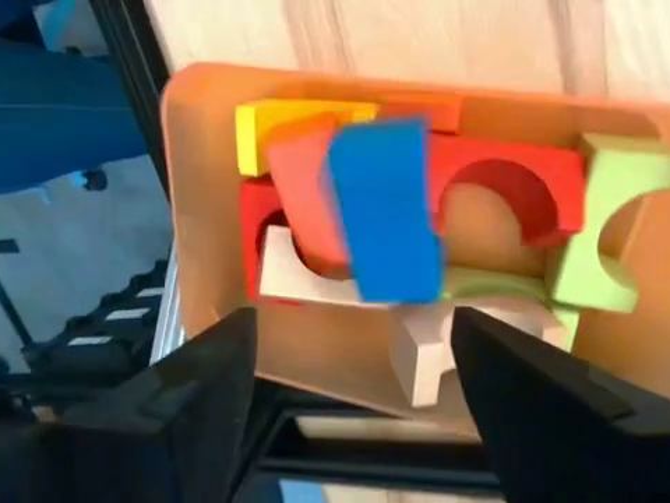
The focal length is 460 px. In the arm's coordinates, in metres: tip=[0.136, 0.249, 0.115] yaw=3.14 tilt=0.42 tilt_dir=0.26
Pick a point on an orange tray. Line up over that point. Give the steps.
Orange tray: pixel (189, 252)
Spot straight below the gripper: (416, 231)
Error right in the picture ≈ -0.093 m
Error up in the picture ≈ -0.023 m
Picture right, in the arm's axes = (cos(yaw), sin(yaw)) = (cos(3.14), sin(3.14)) = (-1.000, 0.002)
Picture up, in the arm's axes = (-sin(yaw), cos(yaw)) = (-0.002, -1.000)
Move = error right × picture right + error up × picture up = -0.093 × (-1.000, 0.002) + (-0.023) × (-0.002, -1.000) = (0.093, 0.023) m
Target = tip + move = (0.136, 0.249) + (0.093, 0.023) = (0.229, 0.272) m
Distance to move = √(0.093² + 0.023²) = 0.096 m
Lined up before moving (within 0.02 m)? 0.096 ≥ 0.02, so no
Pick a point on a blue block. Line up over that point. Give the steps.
Blue block: pixel (384, 210)
Spot straight below the gripper: (416, 231)
Error right in the picture ≈ -0.011 m
Error up in the picture ≈ 0.007 m
Picture right, in the arm's axes = (cos(yaw), sin(yaw)) = (cos(3.14), sin(3.14)) = (-1.000, 0.002)
Picture up, in the arm's axes = (-sin(yaw), cos(yaw)) = (-0.002, -1.000)
Move = error right × picture right + error up × picture up = -0.011 × (-1.000, 0.002) + 0.007 × (-0.002, -1.000) = (0.011, -0.007) m
Target = tip + move = (0.136, 0.249) + (0.011, -0.007) = (0.147, 0.242) m
Distance to move = √(0.011² + (-0.007)²) = 0.013 m
Lined up before moving (within 0.02 m)? 0.013 < 0.02, so yes
